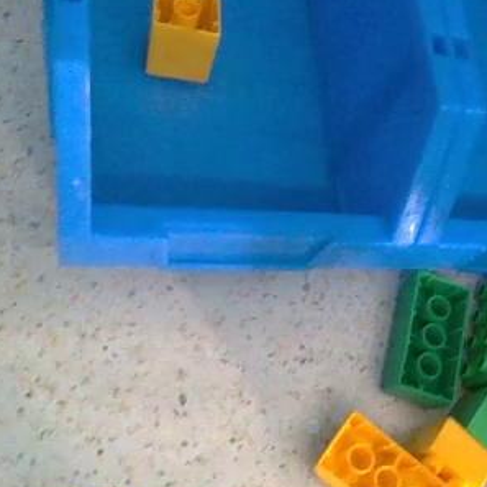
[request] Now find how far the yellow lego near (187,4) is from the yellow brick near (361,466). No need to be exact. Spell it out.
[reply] twenty-four centimetres
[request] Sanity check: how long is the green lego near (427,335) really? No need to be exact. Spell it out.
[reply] seven centimetres
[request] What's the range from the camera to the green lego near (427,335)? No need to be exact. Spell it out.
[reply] thirty-three centimetres
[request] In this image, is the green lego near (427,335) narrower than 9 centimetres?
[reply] yes
